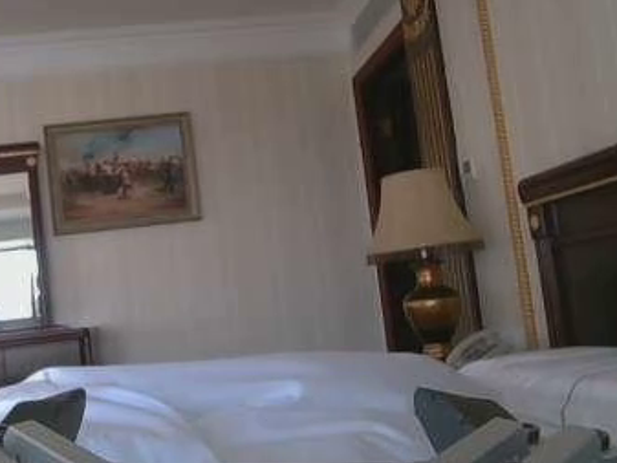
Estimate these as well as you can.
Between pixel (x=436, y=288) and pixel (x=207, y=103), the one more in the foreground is pixel (x=436, y=288).
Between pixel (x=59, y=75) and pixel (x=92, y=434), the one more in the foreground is pixel (x=92, y=434).
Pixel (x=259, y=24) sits 4.15 m from the camera.
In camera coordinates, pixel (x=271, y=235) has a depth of 4.04 m.
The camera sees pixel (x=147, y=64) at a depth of 4.00 m.
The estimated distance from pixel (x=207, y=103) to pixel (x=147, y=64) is 0.40 m.
